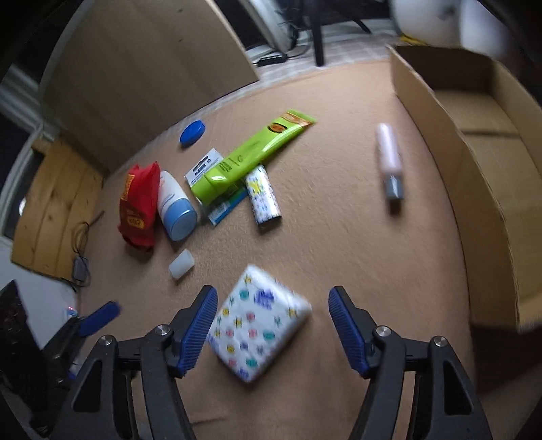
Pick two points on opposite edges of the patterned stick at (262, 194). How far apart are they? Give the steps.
Physical span ~ 2.2 cm
Endpoints: (250, 199), (273, 191)
Span in pixels = sqrt((273 - 250)**2 + (199 - 191)**2) = 24 px
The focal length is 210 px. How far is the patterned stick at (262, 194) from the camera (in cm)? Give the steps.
Depth = focal length * physical span / span in pixels = 210 * 2.2 / 24 = 19.3 cm
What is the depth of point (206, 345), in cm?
17.9
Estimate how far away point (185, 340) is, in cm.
7.0
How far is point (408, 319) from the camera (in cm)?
11.7
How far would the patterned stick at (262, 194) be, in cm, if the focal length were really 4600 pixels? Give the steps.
Depth = focal length * physical span / span in pixels = 4600 * 2.2 / 24 = 421.7 cm
